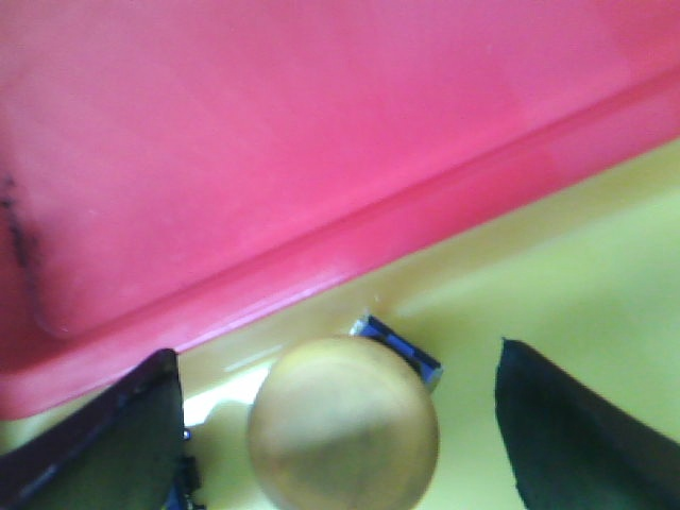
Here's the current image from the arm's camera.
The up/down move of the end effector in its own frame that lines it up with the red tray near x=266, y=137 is 4cm up.
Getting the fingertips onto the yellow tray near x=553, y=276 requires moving 7cm right, 0cm up and 6cm forward.
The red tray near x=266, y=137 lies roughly 11cm from the fingertips.
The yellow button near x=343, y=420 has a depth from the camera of 10cm.
